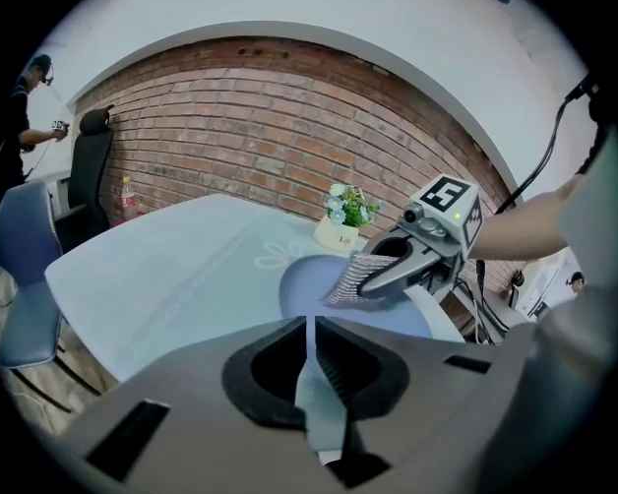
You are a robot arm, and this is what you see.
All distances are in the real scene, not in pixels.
[INFO] Distance (the spot at pixel (186, 253), the spot at pixel (404, 216)): 335 mm
[INFO] the spot at pixel (339, 250) to the spot at pixel (214, 256) straight line: 304 mm
[INFO] sensor-to-spot at pixel (316, 180) distance: 531 mm
[INFO] farther-by the spot at pixel (354, 216) vs the spot at pixel (214, 256): 134 mm
[INFO] range the spot at pixel (316, 180) to the spot at pixel (346, 213): 250 mm
[INFO] measured depth of the spot at pixel (339, 250): 404 mm
